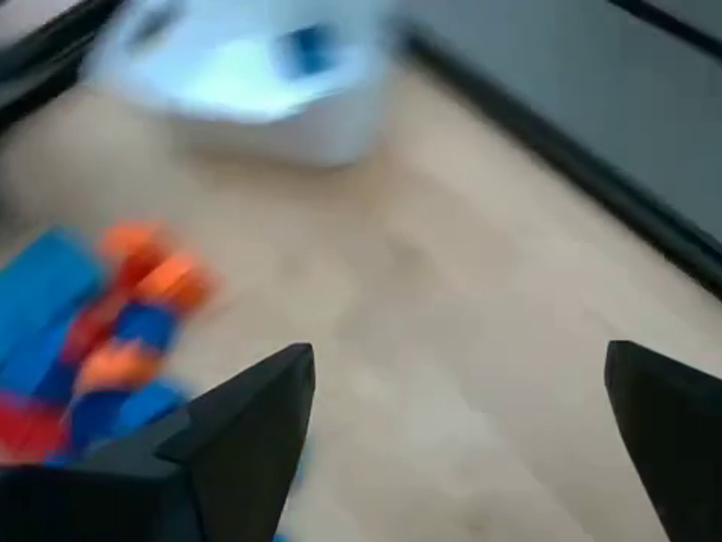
lateral correction for the red block at pixel (20,427)	left
the red block at pixel (20,427) depth along approach from the fingertips	161mm
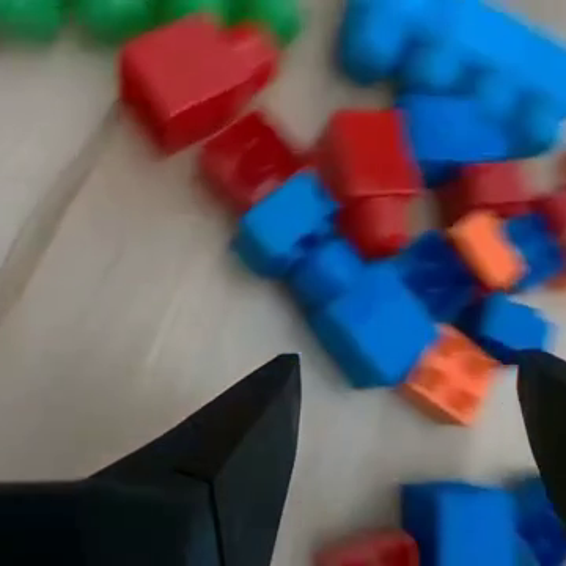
lateral correction for the green block at pixel (22,25)	left
the long red block at pixel (368,165) depth along approach from the fingertips	118mm
